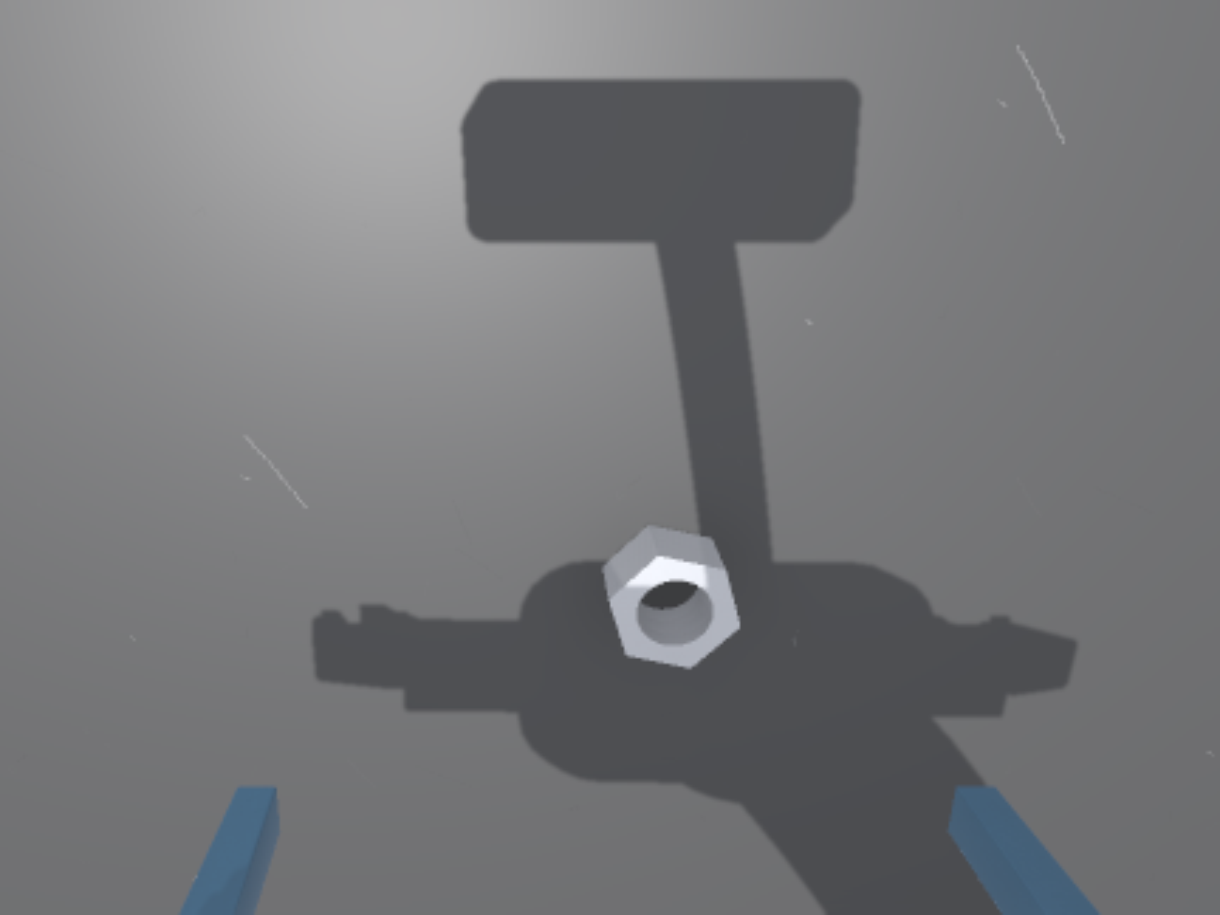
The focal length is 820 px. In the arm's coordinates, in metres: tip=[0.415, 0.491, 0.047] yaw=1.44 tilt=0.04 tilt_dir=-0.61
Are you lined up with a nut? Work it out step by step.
Nut: at (682, 622)
Spot straight below the gripper: (584, 590)
Offset right in the image ≈ 0.022 m
Offset up in the image ≈ -0.004 m
Image right, in the arm's axes = (cos(yaw), sin(yaw)) = (cos(1.44), sin(1.44)) = (0.130, 0.991)
Image up, in the arm's axes = (-sin(yaw), cos(yaw)) = (-0.991, 0.130)
Move = offset right × image right + offset up × image up = 0.022 × (0.130, 0.991) + (-0.004) × (-0.991, 0.130) = (0.007, 0.021) m
Goal = tip + move = (0.415, 0.491) + (0.007, 0.021) = (0.422, 0.512) m
Distance to move = √(0.007² + 0.021²) = 0.022 m
Lined up (within 0.02 m)? 0.022 ≥ 0.02, so no
